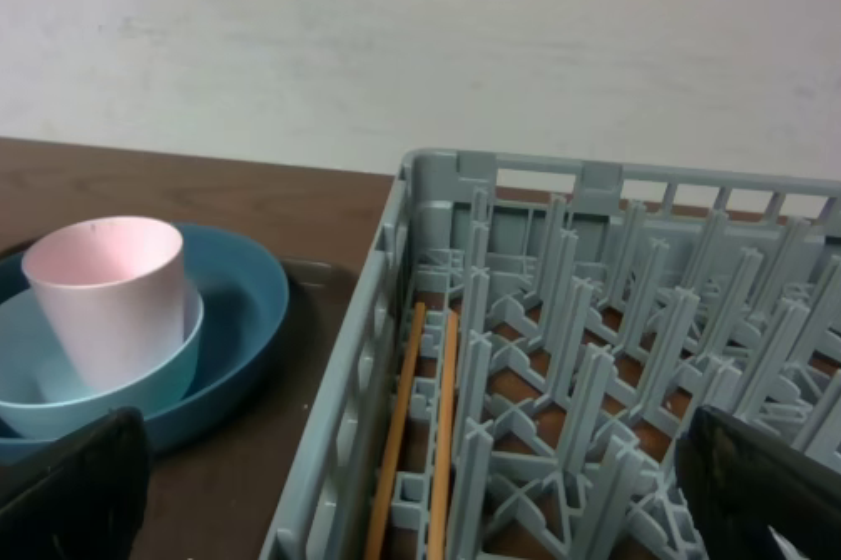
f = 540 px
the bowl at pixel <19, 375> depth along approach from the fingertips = 16.5 centimeters
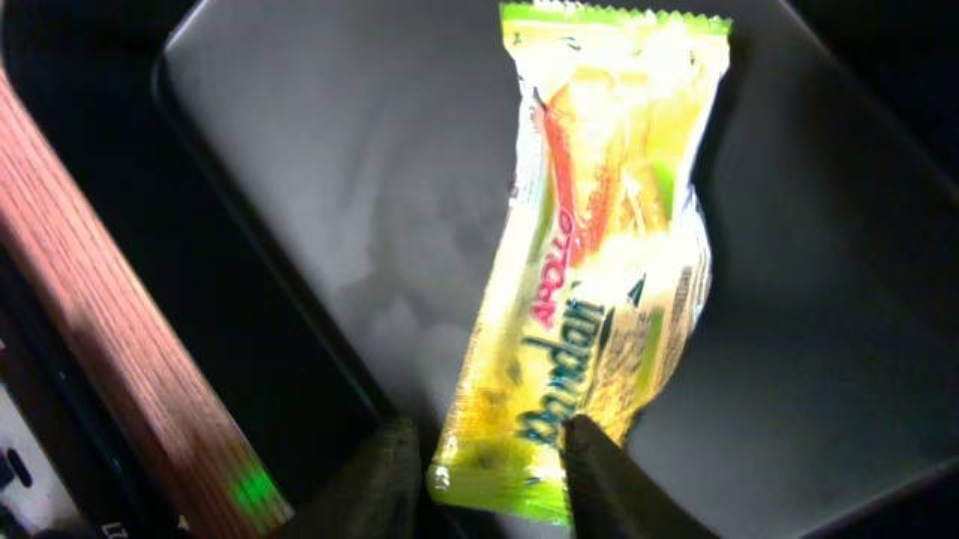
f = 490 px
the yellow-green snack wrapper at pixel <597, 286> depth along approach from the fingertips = 2.8 centimeters
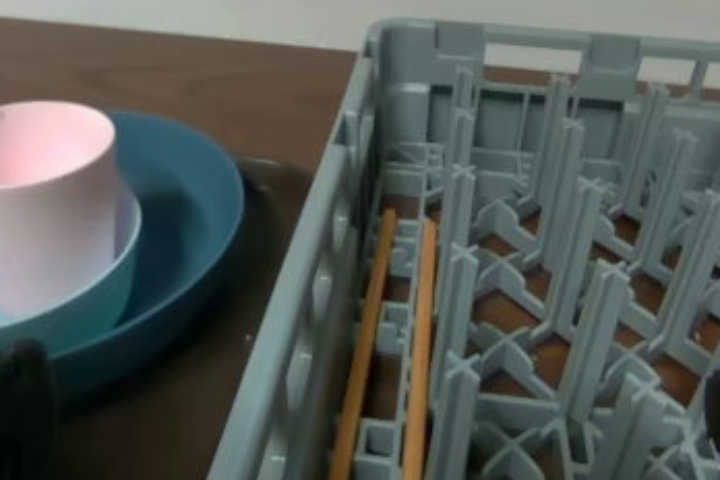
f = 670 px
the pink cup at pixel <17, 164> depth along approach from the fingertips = 21.0 centimeters
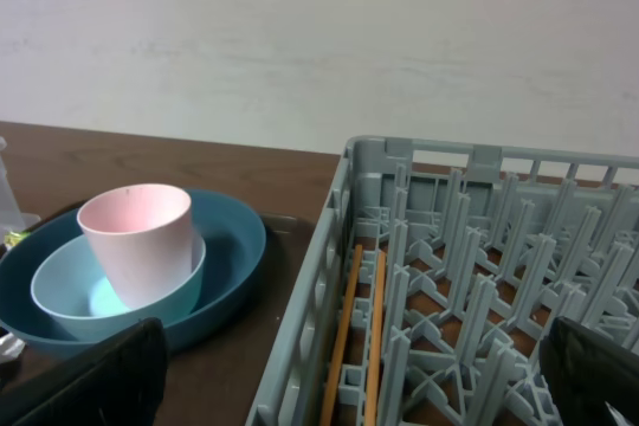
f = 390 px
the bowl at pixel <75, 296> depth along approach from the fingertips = 16.5 centimeters
